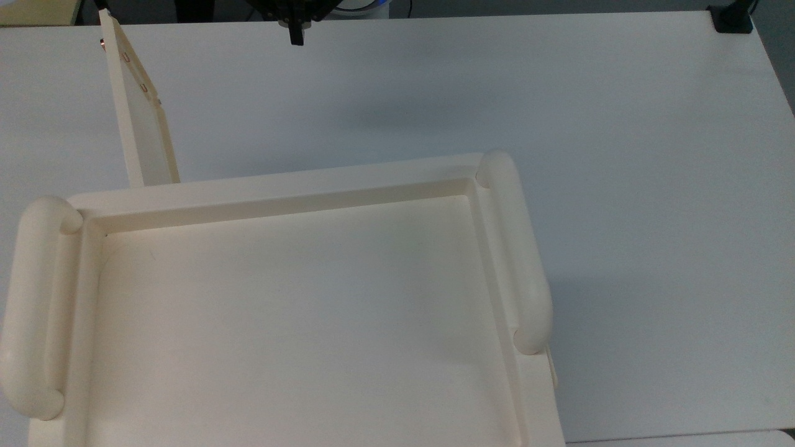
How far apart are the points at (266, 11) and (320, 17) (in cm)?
6.0
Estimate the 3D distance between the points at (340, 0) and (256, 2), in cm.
9.3
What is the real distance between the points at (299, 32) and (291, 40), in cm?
1.7
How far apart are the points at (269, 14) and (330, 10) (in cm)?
7.0
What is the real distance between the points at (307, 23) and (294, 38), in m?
0.024
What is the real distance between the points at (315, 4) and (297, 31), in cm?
3.9
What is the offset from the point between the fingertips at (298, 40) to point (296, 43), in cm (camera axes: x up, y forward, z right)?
-0.6, -0.8, -0.1
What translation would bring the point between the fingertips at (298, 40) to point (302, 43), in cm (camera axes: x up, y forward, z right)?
-0.7, -1.1, 0.6
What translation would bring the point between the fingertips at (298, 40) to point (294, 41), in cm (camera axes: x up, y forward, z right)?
-0.6, -1.4, -0.2
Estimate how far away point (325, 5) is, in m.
0.612
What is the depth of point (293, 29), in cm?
64.7
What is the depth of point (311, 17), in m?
0.629
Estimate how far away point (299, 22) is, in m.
0.634
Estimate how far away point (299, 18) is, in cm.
63.0
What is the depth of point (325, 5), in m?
0.612
